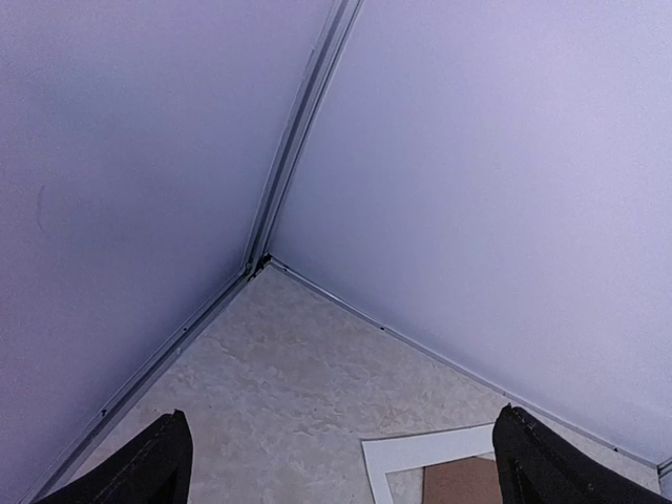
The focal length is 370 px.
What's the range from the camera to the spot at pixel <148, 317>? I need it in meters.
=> approximately 0.426 m
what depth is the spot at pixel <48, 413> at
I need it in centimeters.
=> approximately 28.3 cm
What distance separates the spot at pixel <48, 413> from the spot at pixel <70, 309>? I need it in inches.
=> approximately 5.3 in
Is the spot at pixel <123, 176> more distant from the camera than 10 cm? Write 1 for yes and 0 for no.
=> 1
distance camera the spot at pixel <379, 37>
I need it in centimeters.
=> approximately 45.1 cm
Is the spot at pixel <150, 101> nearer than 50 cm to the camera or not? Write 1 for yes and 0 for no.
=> 1
